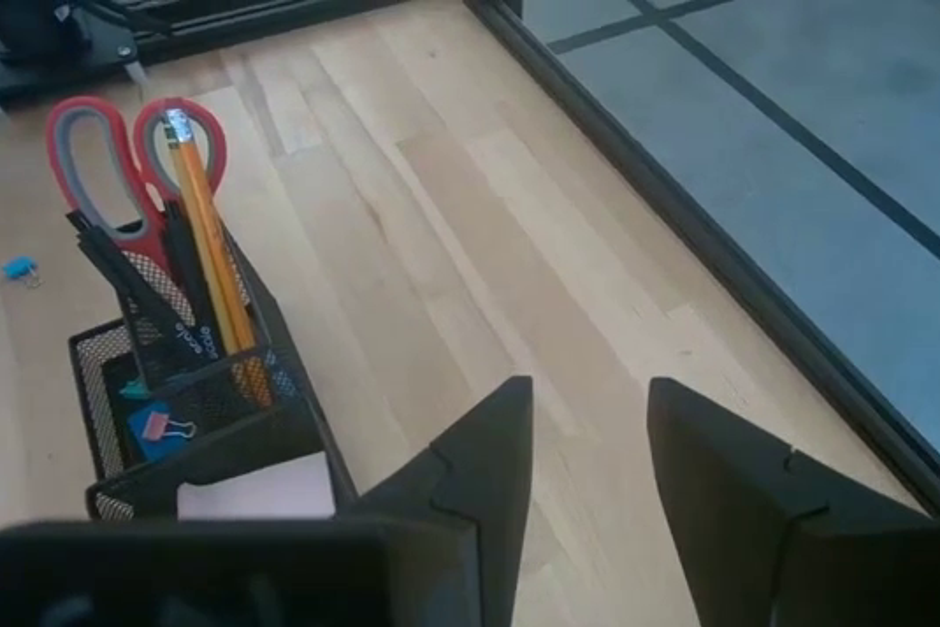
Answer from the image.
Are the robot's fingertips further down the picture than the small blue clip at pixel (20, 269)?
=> Yes.
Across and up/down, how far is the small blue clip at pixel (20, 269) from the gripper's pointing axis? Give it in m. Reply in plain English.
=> The sideways and vertical offset from the gripper's axis to the small blue clip at pixel (20, 269) is 0.355m to the left and 0.048m down.
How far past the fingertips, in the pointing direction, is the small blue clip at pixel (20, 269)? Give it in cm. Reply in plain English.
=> The approach depth from the fingertips to the small blue clip at pixel (20, 269) is about 26.2cm.
